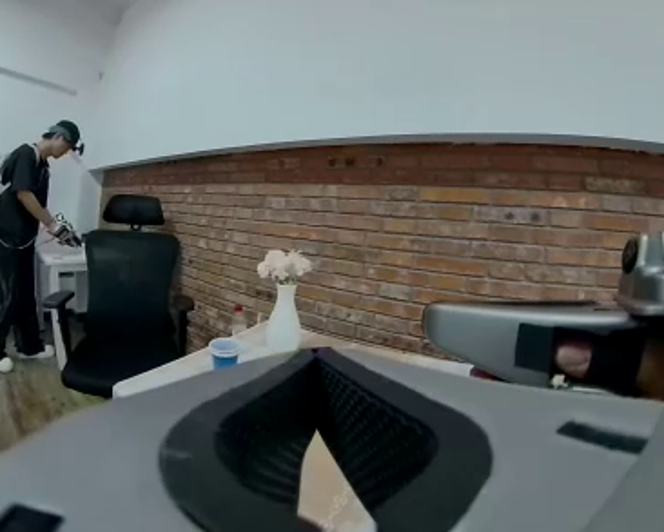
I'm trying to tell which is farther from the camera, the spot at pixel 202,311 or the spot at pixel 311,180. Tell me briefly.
The spot at pixel 202,311.
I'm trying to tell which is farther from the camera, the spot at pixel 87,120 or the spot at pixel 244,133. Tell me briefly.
The spot at pixel 87,120.
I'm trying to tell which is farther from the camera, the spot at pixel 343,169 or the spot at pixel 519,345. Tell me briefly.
The spot at pixel 343,169.
